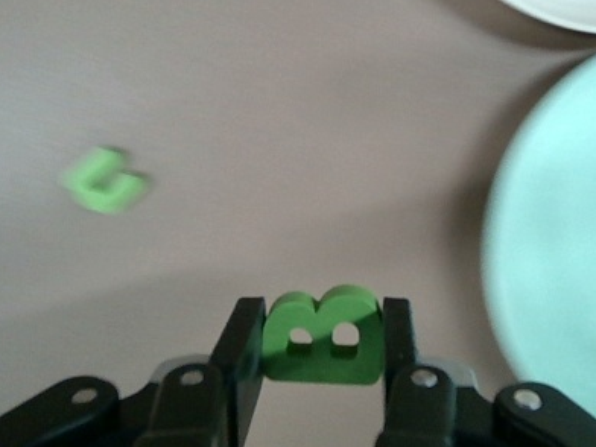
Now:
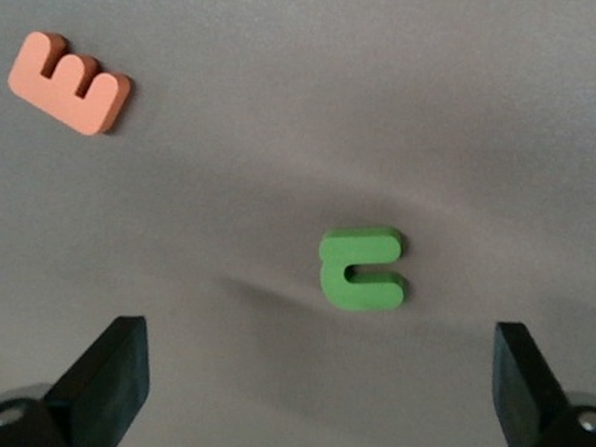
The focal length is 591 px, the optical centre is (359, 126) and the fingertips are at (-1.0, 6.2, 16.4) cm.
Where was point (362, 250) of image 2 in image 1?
[96, 167]
